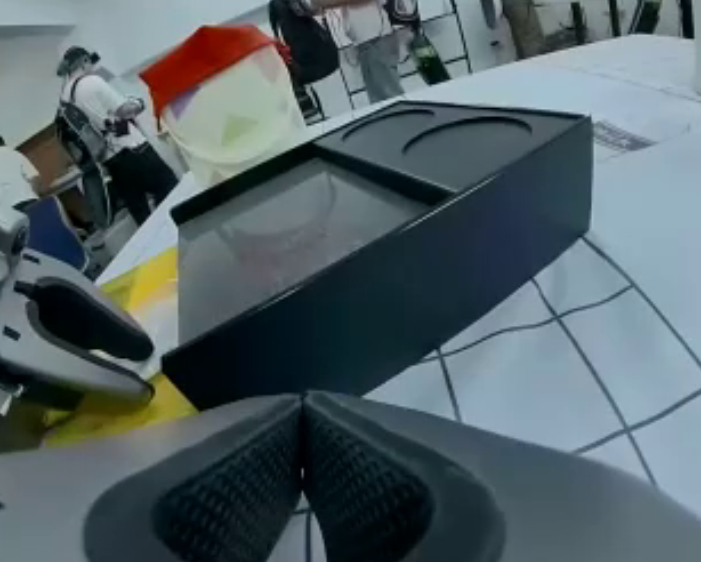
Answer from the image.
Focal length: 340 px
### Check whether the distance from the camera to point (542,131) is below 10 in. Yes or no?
Yes

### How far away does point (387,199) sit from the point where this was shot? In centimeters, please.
Estimated at 20.1 cm.

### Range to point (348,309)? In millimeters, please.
About 147 mm from the camera.

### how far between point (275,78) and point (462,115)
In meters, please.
It comes to 0.252 m.

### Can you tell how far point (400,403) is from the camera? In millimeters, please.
Estimated at 170 mm.

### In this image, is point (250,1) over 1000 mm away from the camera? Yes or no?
Yes

